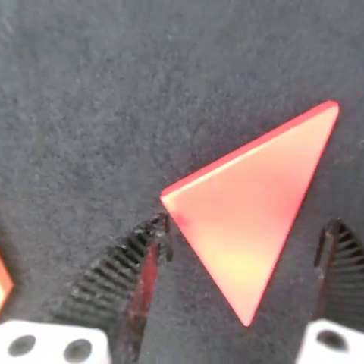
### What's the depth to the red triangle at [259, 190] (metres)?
Depth: 0.124 metres.

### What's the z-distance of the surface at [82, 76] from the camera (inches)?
The surface at [82, 76] sits about 4.6 inches away.

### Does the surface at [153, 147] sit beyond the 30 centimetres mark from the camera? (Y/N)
N

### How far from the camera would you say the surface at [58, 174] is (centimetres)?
13.1 centimetres from the camera.

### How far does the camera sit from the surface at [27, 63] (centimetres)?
That's 11.6 centimetres.

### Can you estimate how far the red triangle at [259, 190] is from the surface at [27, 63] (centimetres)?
Roughly 9.1 centimetres in a straight line.

